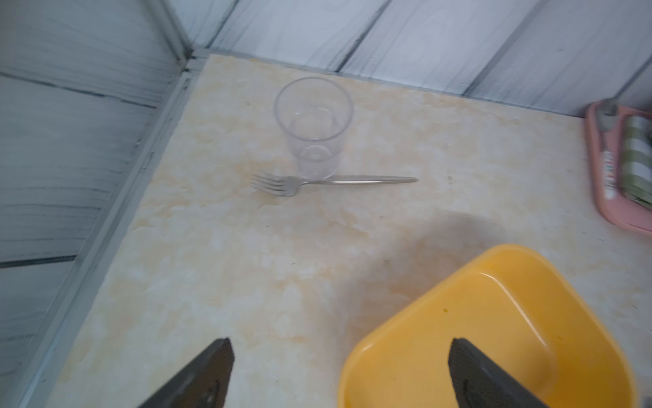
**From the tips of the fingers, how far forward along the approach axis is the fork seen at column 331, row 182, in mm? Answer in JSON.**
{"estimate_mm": 239}

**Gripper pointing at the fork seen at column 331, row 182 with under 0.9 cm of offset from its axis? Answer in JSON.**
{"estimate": false}

